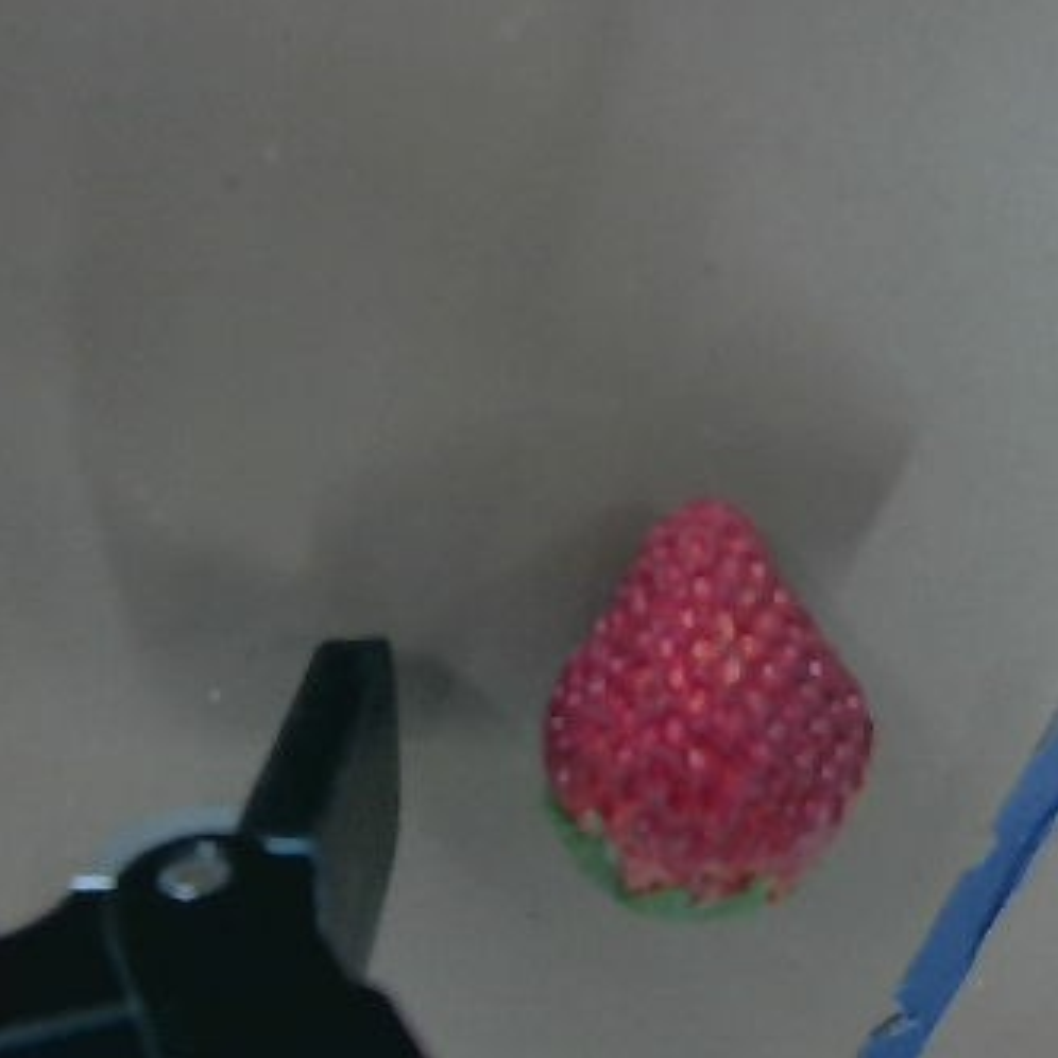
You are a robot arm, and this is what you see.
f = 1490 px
<question>For my lab report, what is the width of the strawberry?</question>
<answer>Edge to edge, the strawberry spans 2.9 cm.</answer>
